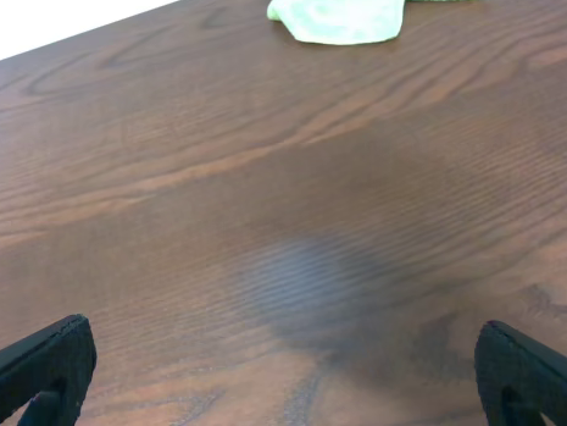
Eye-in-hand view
Along where the gripper points, the separation between its tips and the green cloth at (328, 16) is 0.419 m.
The up/down move of the end effector in its own frame that lines it up with the green cloth is 0.080 m up.
Taken left-right from the claw, the green cloth is located 0.051 m to the right.
